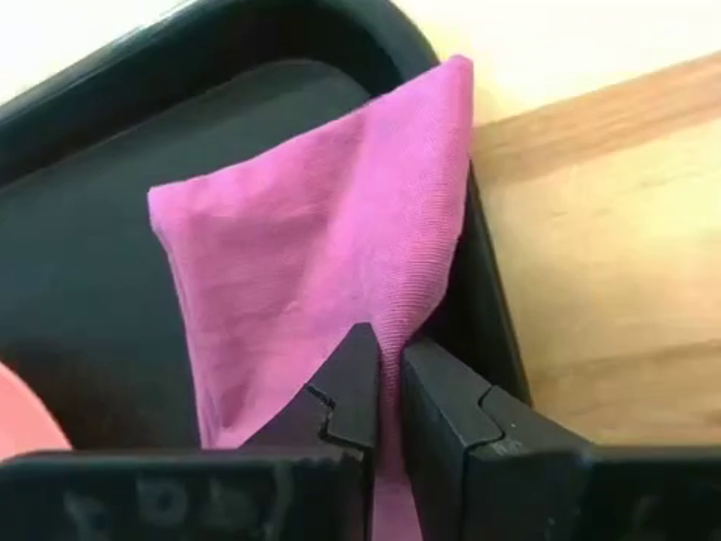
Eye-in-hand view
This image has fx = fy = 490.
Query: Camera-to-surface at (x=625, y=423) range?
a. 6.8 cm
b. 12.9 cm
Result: b
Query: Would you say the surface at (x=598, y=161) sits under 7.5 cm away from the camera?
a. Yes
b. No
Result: b
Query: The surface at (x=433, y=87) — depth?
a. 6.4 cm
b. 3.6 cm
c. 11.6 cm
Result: c
